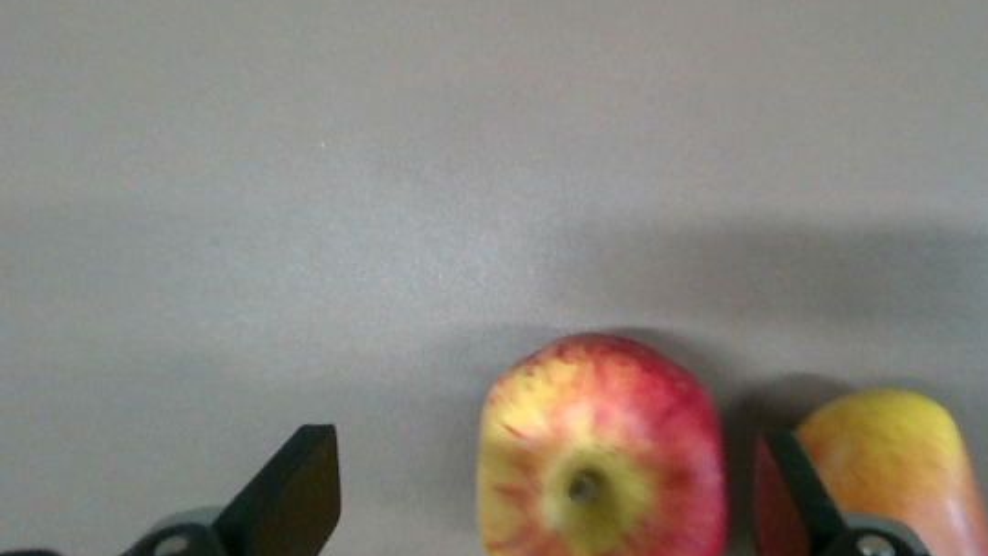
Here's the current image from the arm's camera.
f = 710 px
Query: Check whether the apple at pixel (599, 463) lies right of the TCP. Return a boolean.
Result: True
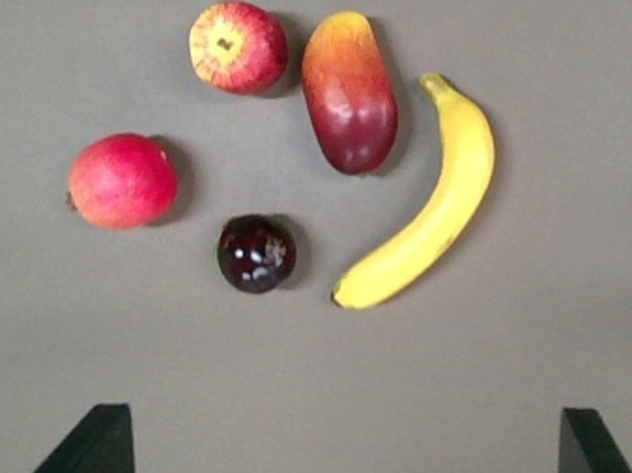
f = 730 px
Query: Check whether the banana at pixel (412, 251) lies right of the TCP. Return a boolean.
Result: True
